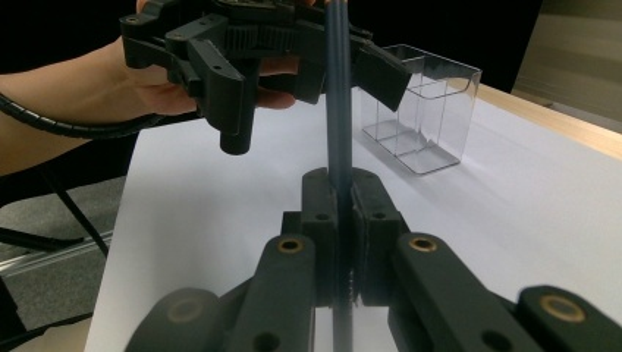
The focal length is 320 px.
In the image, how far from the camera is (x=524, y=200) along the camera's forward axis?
287 millimetres

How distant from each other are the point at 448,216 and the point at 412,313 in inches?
9.27

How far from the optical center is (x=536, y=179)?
1.008ft

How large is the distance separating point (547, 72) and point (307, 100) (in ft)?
4.857

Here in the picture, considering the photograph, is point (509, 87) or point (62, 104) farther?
point (509, 87)

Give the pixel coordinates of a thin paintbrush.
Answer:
(339,110)

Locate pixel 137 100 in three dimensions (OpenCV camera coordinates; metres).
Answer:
(-0.132, -0.057, 0.242)

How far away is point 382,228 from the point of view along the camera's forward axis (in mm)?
73

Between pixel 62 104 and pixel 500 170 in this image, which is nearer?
pixel 62 104

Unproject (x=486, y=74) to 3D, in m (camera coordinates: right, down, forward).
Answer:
(0.627, -0.361, 1.129)

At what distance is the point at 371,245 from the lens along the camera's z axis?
0.246 feet

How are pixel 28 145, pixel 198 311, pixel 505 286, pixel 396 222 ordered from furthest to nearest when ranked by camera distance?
pixel 28 145 > pixel 505 286 > pixel 396 222 > pixel 198 311

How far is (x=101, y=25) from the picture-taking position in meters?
0.909

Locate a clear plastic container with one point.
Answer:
(426, 110)

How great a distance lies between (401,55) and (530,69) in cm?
130.7

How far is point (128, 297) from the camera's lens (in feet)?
0.791

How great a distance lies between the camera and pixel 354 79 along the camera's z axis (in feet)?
0.626

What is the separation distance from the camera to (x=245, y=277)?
0.245 meters

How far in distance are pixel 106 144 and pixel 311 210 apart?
158.2 centimetres
